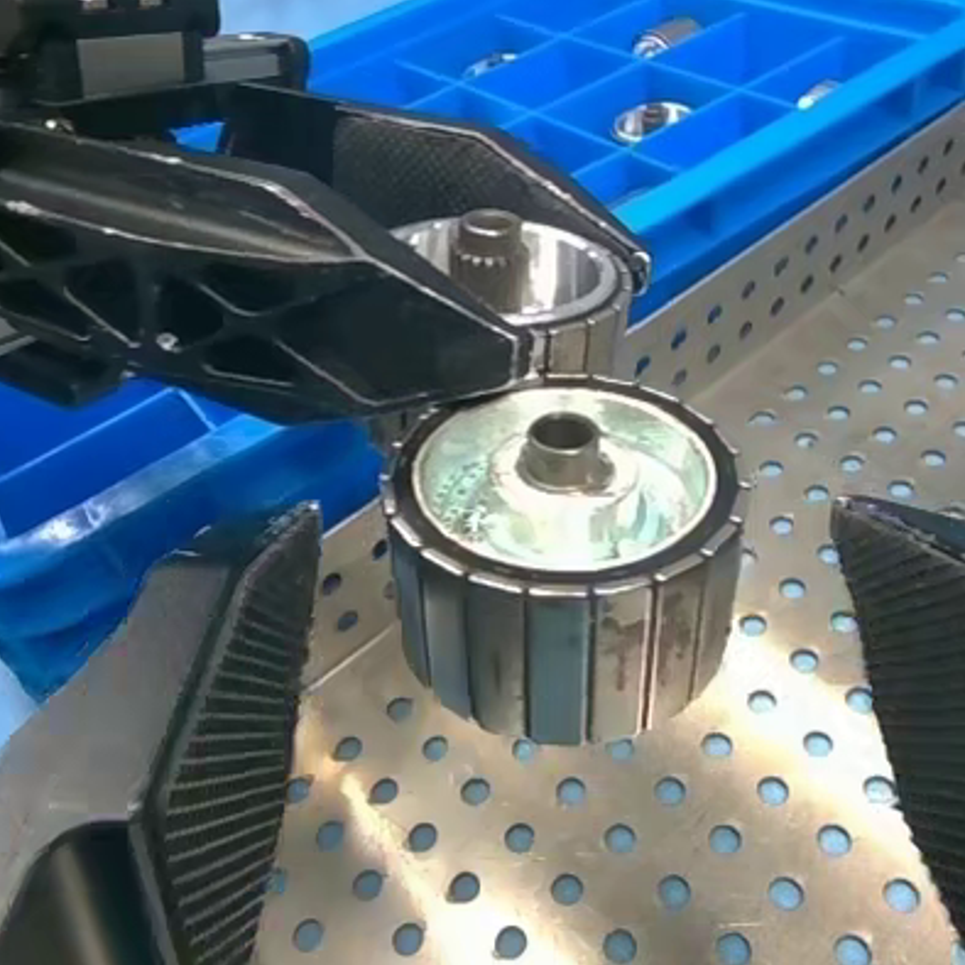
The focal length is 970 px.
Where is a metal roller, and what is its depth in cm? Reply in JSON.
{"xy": [564, 513], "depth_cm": 10.5}
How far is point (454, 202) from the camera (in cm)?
15.0
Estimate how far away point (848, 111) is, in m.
0.309
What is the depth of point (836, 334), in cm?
31.2
